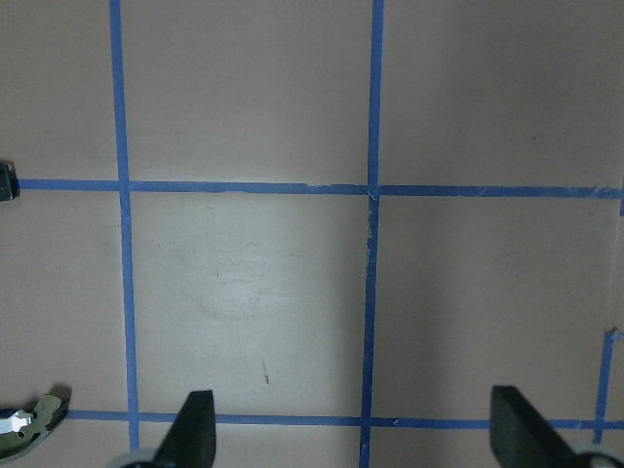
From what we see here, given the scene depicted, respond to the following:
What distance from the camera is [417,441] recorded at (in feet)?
1.54

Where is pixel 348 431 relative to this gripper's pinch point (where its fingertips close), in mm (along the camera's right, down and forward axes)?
(23, 146, 310)

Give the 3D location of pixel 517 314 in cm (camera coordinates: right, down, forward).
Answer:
(20.1, 7.8, 44.9)

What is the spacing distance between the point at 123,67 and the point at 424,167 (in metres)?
0.30

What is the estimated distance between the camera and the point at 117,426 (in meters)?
0.47

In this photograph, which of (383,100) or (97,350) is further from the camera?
(97,350)

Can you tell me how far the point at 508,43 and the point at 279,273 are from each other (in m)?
0.30

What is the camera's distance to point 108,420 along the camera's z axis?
472 mm

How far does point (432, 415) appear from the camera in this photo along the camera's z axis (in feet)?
1.53

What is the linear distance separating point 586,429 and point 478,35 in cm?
40.9

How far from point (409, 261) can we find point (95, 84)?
0.34 m

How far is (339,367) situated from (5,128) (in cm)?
39.9

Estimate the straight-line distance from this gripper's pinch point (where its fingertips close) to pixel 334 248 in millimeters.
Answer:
286

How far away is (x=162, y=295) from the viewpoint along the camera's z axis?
45.1cm

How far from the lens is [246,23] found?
0.41 meters

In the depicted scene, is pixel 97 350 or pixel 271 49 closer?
pixel 271 49

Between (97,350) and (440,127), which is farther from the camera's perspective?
(97,350)

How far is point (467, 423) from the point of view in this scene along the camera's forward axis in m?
0.47

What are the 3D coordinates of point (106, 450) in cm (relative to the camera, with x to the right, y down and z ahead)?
(-22.0, 22.8, 47.7)

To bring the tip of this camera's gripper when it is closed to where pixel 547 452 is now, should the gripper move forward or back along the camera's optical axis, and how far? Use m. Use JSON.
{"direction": "back", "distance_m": 0.050}

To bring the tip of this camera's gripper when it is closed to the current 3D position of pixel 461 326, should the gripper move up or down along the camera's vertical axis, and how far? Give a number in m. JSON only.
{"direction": "down", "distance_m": 0.033}

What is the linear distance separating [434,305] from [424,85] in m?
0.21

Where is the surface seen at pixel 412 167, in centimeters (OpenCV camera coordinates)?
(9.3, -6.5, 43.0)

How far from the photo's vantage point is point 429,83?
41.8 cm

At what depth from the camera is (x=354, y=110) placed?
0.42 m
